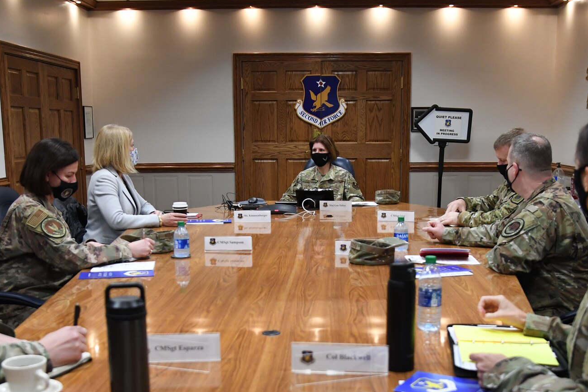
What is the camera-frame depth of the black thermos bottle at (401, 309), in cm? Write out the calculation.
Edges: (402, 261), (399, 372)
Physical size parallel to the image plane: about 25.8 cm
Apparent size = sqrt((402 - 399)^2 + (372 - 261)^2) = 111 px
Focal length: about 710 px
Depth = focal length * physical size / apparent size = 710 * 25.8 / 111 = 165.0 cm
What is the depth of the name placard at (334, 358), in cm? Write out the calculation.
Edges: (291, 357), (388, 360)
Physical size parallel to the image plane: about 22.7 cm
Apparent size = sqrt((388 - 291)^2 + (360 - 357)^2) = 97 px
Depth = focal length * physical size / apparent size = 710 * 22.7 / 97 = 166.2 cm
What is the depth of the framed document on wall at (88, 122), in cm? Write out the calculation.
Edges: (88, 105), (89, 138)
Physical size parallel to the image plane: about 37.6 cm
Apparent size = sqrt((89 - 88)^2 + (138 - 105)^2) = 33 px
Depth = focal length * physical size / apparent size = 710 * 37.6 / 33 = 809.0 cm
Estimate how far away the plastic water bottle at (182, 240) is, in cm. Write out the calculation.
Edges: (181, 221), (181, 259)
Physical size parallel to the image plane: about 17.3 cm
Apparent size = 259 - 221 = 38 px
Depth = focal length * physical size / apparent size = 710 * 17.3 / 38 = 323.2 cm
